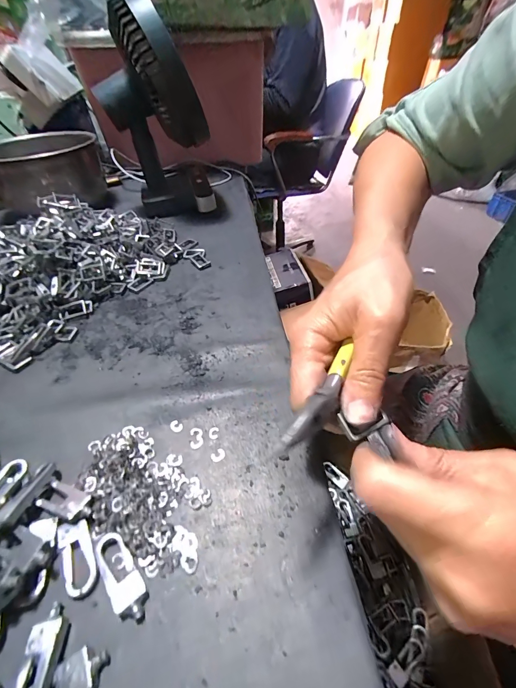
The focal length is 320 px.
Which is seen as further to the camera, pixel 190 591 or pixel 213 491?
pixel 213 491

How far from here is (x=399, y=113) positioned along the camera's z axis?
0.296 metres

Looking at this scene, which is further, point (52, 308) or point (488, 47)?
point (52, 308)

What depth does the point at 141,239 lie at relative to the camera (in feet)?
1.281

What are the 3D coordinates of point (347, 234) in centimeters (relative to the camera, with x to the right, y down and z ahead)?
(51.6, -63.3, 179.2)

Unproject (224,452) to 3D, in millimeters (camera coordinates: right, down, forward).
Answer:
(-22, 72, 211)

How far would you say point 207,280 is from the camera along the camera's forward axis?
0.357 meters

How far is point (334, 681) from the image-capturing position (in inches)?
5.34

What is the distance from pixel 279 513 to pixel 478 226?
798 mm

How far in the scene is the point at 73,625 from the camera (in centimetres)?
15.3

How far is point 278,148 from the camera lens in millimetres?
1215

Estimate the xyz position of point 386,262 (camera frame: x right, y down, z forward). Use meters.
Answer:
(0.077, -0.049, 0.185)

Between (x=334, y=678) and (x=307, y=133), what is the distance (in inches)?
59.70

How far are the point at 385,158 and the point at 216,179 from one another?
0.355 metres

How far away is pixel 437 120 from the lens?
0.827 feet

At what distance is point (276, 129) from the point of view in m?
1.153

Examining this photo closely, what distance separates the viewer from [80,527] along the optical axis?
0.182 m

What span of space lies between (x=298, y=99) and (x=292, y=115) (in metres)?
0.054

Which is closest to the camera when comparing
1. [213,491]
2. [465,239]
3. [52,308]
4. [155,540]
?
[155,540]

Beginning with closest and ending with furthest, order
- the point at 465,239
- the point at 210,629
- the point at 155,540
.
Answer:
1. the point at 210,629
2. the point at 155,540
3. the point at 465,239

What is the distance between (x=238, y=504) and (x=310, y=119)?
1453 mm

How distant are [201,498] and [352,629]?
3.89 inches

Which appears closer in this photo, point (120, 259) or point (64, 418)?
point (64, 418)
